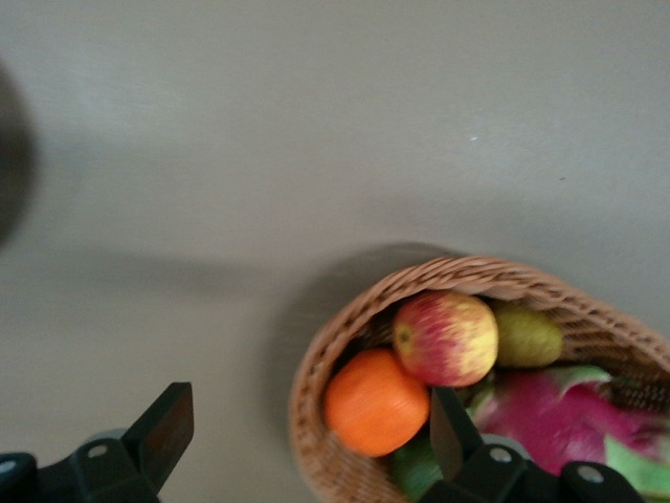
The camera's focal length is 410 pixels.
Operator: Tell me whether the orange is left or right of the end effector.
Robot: right
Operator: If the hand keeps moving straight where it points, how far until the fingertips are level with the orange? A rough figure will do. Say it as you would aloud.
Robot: one hundred nine millimetres
